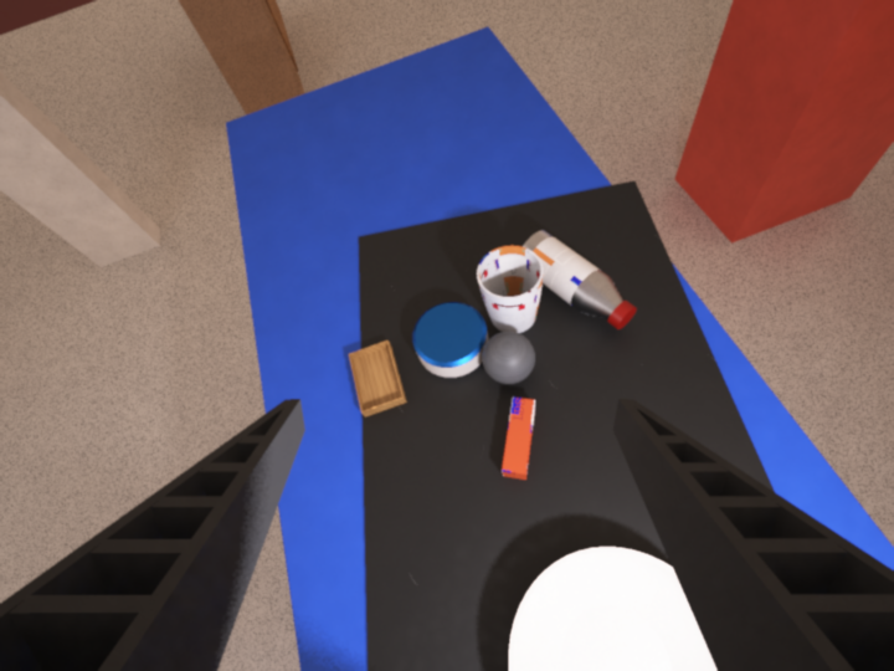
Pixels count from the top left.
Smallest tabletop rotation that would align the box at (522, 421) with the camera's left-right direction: 78°
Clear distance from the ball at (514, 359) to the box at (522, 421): 1.6 cm
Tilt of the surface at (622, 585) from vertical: 57°
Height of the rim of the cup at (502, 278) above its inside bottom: 8.3 cm
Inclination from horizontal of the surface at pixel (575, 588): 35°
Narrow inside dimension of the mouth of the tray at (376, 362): 4.7 cm
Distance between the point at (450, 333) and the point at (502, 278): 9.2 cm
